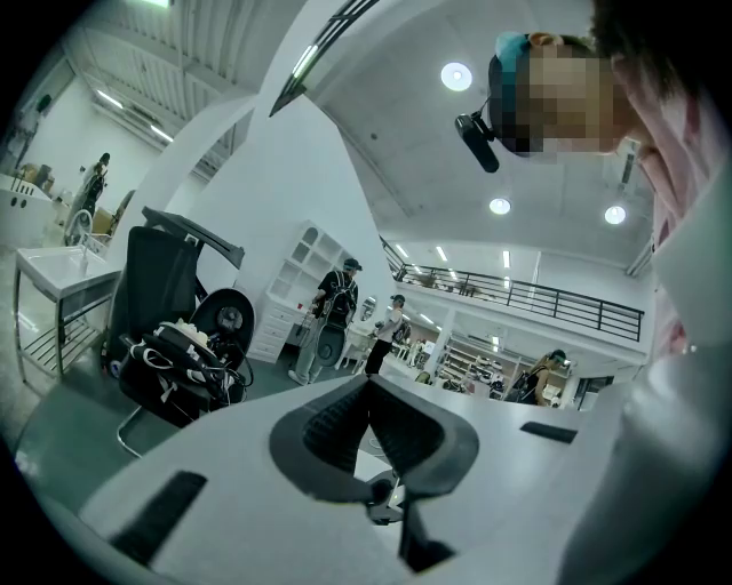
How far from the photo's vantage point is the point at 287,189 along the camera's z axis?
2032 mm

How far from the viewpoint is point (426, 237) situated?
6228 millimetres

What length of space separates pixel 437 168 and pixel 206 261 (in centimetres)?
566.0

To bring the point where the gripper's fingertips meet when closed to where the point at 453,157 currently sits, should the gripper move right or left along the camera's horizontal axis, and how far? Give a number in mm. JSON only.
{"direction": "right", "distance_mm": 2347}

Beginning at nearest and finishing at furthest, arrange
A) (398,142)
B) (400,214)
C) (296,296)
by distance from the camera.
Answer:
(296,296) → (398,142) → (400,214)

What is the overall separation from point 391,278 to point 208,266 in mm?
3501

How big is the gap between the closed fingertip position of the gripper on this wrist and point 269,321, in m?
2.048

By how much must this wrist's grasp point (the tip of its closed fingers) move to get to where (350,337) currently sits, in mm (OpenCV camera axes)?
(-264, 770, 2838)

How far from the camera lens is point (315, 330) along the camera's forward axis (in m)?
1.967

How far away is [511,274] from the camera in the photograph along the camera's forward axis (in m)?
4.800

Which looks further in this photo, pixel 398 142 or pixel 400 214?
pixel 400 214

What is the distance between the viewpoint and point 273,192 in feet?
6.345

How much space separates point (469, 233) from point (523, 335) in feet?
11.648

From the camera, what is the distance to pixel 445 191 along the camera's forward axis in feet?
15.138

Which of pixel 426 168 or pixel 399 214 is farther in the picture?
pixel 399 214

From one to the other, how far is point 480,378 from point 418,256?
4890 mm

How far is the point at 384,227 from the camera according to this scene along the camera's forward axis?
686.4 centimetres

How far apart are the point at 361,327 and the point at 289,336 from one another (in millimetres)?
1450

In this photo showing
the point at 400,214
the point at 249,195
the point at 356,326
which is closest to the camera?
the point at 249,195

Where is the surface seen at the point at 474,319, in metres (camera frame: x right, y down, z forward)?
(3.078, 0.811, 4.364)

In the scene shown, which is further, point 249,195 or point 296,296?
point 296,296

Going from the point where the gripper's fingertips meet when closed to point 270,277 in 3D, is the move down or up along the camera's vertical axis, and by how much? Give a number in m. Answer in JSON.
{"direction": "up", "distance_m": 0.240}

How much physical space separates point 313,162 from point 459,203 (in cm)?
453.1

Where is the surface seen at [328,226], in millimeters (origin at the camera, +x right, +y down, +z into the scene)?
(-567, -1003, 2565)

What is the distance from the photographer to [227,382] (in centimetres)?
49.2

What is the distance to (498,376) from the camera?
3.379 metres

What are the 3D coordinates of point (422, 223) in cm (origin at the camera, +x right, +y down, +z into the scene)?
(215.3, -253.8, 603.7)
